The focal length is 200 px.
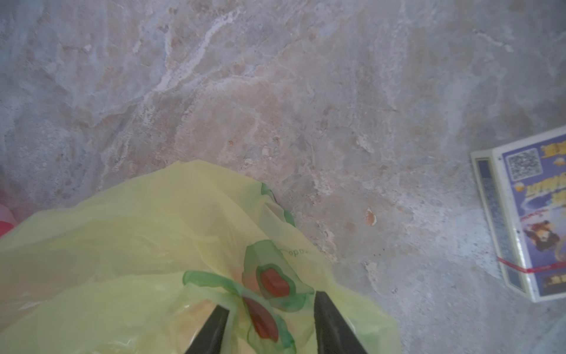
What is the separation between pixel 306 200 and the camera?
0.522ft

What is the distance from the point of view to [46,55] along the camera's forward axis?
0.202m

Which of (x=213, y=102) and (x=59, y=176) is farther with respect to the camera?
(x=59, y=176)

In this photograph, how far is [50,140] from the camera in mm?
210

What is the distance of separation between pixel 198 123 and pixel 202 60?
0.049 meters

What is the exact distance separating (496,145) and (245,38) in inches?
7.54

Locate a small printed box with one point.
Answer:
(526,214)

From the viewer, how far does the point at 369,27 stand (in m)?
0.140

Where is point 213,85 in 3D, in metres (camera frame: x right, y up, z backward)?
(-0.051, 0.080, -0.167)

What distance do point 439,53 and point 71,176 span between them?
1.116ft

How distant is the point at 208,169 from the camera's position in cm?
17.3

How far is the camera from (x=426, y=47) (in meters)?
0.134

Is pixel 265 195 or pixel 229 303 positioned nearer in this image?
pixel 229 303

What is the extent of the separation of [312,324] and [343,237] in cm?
6.3

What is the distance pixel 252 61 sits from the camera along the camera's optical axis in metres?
0.159

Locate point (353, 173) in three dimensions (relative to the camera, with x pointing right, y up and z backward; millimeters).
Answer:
(59, 10, -150)

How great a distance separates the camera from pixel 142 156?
0.615 feet

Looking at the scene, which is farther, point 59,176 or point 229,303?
point 59,176
